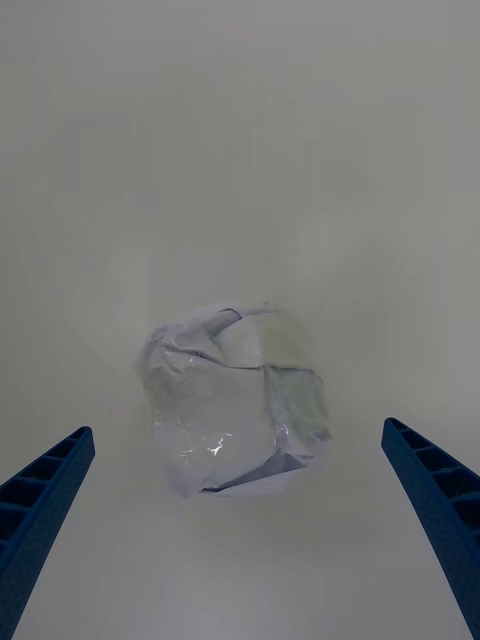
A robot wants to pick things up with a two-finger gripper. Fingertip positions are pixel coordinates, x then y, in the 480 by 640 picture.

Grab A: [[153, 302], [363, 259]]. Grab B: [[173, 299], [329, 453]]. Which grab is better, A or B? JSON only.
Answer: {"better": "B", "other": "slips"}

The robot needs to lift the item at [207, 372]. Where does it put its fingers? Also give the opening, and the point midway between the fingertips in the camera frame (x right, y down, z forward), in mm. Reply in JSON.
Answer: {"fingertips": [[131, 417], [344, 379]], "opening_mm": 86, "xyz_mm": [1, 30, 155]}

